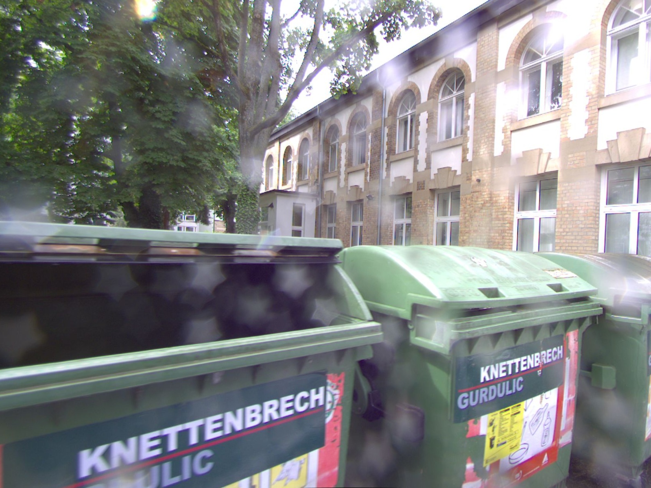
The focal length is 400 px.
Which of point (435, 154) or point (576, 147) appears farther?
point (435, 154)

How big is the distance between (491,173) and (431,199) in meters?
2.47

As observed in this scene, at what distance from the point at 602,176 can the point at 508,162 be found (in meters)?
2.20

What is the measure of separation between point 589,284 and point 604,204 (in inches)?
296

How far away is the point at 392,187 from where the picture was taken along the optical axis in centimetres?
1402

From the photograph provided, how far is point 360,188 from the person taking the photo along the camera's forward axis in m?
15.8

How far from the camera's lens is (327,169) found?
18.1 metres

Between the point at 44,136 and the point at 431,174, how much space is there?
1223 centimetres

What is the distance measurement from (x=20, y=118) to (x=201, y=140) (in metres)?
6.29

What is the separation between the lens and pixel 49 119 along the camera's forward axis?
1384 centimetres

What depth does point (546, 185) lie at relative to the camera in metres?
9.69

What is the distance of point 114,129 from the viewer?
15783 mm

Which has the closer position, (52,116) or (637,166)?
(637,166)

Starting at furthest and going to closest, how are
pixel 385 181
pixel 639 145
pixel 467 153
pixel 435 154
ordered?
pixel 385 181 > pixel 435 154 > pixel 467 153 > pixel 639 145

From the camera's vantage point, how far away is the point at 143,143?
1271 centimetres

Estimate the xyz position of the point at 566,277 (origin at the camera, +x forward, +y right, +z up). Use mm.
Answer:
(1903, 1196, -159)

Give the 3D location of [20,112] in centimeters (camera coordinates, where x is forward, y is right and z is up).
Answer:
(1521, -1090, 454)

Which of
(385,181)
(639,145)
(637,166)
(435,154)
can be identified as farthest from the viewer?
(385,181)

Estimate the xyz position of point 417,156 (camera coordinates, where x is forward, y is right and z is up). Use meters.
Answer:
(12.83, 2.98, 2.73)

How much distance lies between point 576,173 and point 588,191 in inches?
18.7

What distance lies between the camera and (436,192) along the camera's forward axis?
12.6 m

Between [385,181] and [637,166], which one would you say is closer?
[637,166]

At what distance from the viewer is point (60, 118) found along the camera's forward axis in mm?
13836
